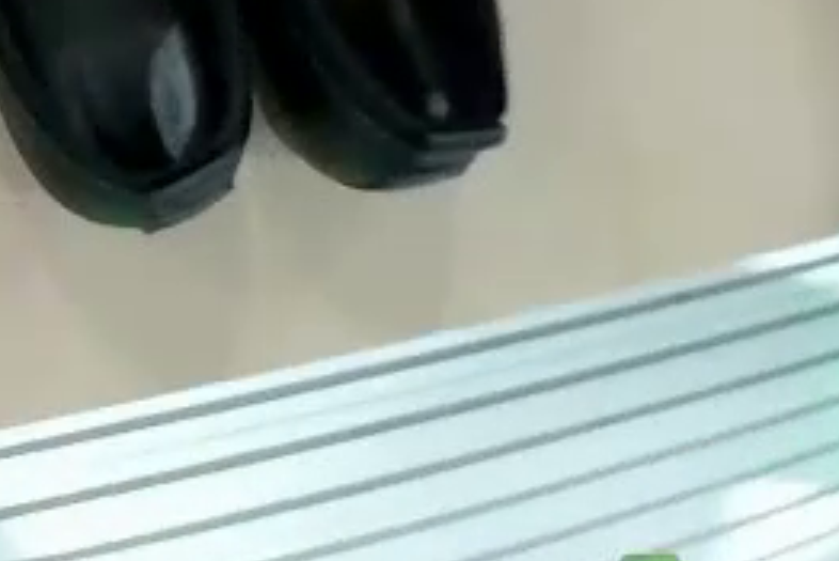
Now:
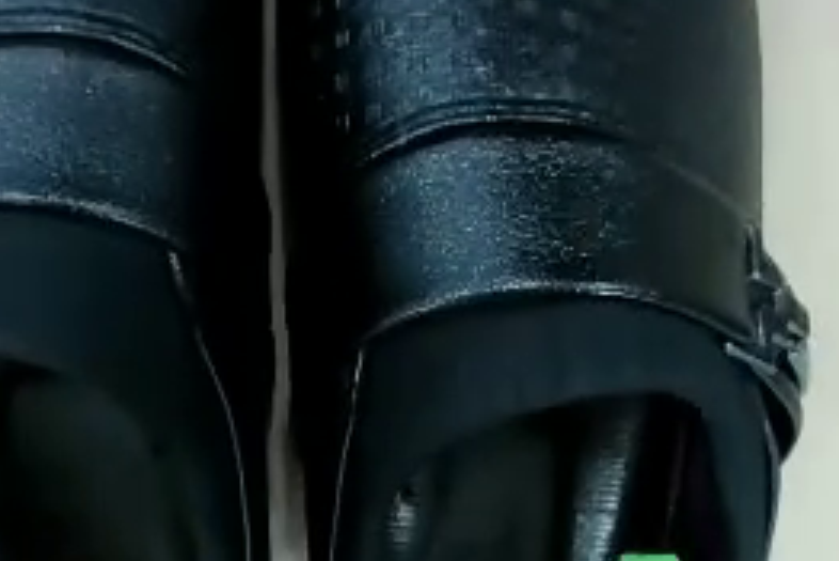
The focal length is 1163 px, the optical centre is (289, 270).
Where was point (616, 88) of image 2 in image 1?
out of view
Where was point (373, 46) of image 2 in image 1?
out of view
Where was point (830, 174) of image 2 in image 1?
out of view
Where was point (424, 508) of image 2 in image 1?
out of view
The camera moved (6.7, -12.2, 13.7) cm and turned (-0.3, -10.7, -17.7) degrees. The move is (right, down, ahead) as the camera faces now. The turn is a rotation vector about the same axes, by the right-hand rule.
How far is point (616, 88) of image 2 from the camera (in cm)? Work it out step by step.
Same point in image 1: out of view, so can't triangulate
Depth ≈ 14.9 cm
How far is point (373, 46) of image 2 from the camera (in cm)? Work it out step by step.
Same point in image 1: out of view, so can't triangulate
Depth ≈ 15.5 cm
